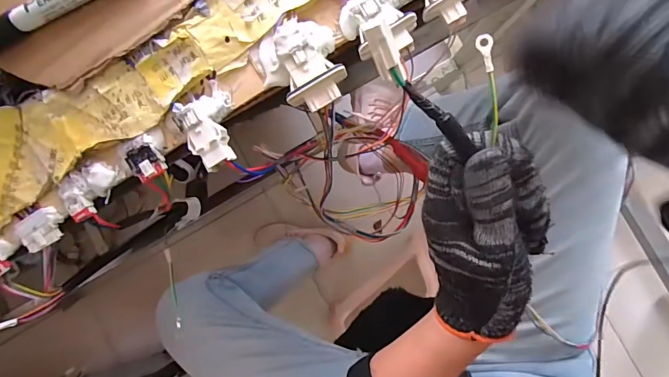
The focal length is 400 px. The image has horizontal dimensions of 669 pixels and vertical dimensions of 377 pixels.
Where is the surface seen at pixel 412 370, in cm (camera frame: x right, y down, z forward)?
(5.4, 12.6, 28.2)

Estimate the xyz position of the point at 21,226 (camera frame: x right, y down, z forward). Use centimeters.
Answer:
(-23.3, 2.8, 29.6)

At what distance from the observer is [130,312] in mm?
1215

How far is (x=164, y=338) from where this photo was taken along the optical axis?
0.654m

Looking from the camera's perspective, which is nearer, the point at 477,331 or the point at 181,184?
the point at 477,331

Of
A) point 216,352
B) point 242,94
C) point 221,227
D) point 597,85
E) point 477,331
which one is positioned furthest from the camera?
point 221,227

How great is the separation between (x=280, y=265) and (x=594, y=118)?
2.266 feet

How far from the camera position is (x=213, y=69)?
282 mm

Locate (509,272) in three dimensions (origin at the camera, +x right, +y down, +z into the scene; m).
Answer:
(0.099, 0.047, 0.230)

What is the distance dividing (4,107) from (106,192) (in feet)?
0.318

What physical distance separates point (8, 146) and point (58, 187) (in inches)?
2.03

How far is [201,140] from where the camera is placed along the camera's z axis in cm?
27.0

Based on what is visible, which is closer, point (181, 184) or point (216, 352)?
point (181, 184)

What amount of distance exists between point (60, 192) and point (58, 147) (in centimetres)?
3.3

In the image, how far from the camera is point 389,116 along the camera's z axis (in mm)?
739

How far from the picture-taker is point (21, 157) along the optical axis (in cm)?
29.9

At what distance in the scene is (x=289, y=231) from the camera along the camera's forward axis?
101.0 centimetres

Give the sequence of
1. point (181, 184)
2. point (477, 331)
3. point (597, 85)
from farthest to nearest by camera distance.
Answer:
point (181, 184)
point (477, 331)
point (597, 85)

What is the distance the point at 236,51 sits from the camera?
0.926 feet

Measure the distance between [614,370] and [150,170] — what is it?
1.216 m

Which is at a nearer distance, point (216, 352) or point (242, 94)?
point (242, 94)

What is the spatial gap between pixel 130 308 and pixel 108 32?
1.141 m

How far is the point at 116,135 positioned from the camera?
0.941ft
